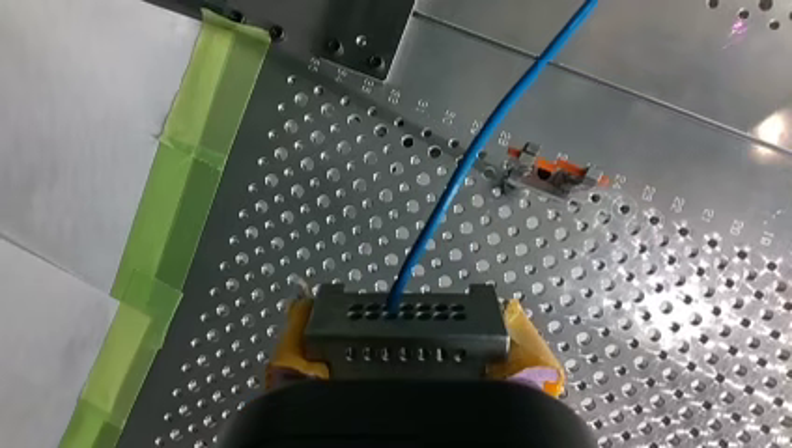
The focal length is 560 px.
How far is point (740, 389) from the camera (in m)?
0.372
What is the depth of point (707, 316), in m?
0.371
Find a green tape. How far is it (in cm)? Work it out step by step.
Pixel: (232, 43)
Edges: (133, 228), (195, 250)
Size in pixels = sqrt((195 - 133)^2 + (250 - 228)^2) = 66 px
Physical size: about 4.8 cm
Depth = focal length * physical size / size in pixels = 560 * 4.8 / 66 = 40.7 cm
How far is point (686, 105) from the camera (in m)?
0.364
